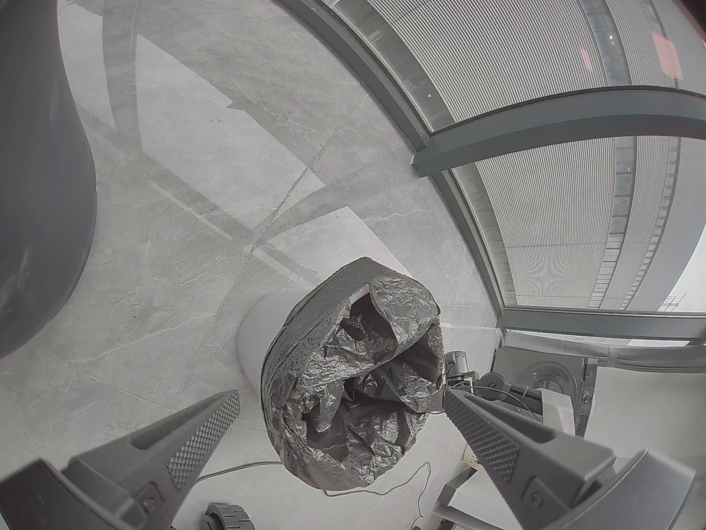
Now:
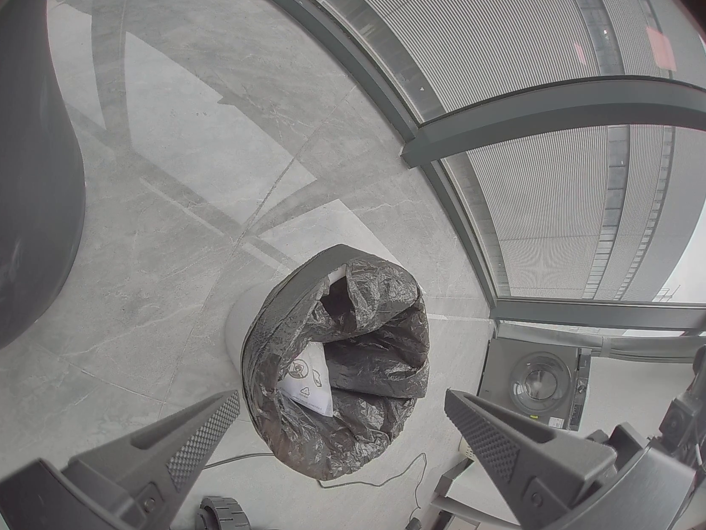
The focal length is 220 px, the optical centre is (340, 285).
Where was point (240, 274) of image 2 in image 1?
[252, 283]
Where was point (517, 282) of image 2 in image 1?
[524, 290]
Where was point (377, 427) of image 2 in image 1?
[391, 441]
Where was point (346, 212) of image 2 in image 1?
[357, 221]
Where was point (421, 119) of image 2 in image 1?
[431, 128]
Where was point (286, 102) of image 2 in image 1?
[300, 110]
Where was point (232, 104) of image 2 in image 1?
[243, 110]
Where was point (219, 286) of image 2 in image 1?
[232, 295]
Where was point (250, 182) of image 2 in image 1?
[264, 191]
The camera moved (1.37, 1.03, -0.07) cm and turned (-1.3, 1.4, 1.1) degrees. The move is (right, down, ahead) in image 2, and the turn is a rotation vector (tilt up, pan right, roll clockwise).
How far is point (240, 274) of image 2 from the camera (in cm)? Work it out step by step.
Match in image 1: (252, 283)
Lens distortion: small
Corrected for the turn = (252, 283) rotated by (1.3, -1.4, -1.1) degrees = (246, 280)
Disparity in x = 246 - 240 = 6 px, too small to triangulate
Depth by eye ~ 35.1 cm
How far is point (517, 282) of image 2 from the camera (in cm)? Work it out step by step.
Match in image 1: (524, 290)
Lens distortion: too large to triangulate
Depth by eye ~ 124.1 cm
